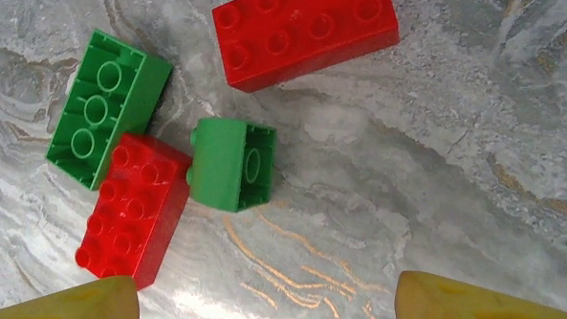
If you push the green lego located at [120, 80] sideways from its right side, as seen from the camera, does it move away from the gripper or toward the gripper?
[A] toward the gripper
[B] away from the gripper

B

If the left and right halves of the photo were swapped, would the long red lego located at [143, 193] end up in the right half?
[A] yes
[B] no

A

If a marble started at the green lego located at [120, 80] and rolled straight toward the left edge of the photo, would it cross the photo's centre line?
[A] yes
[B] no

B

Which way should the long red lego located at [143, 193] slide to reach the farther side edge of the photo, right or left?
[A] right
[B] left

A

